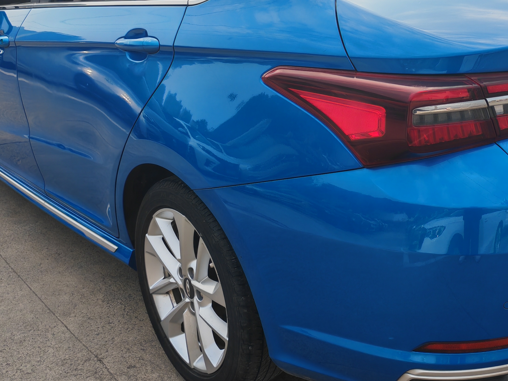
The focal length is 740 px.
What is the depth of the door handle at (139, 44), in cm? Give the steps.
Endpoints: (115, 44), (159, 44)
Actual span ≈ 11.3 cm
Apparent span = 159 - 115 = 44 px
Depth = focal length * actual span / apparent span = 740 * 11.3 / 44 = 190.0 cm
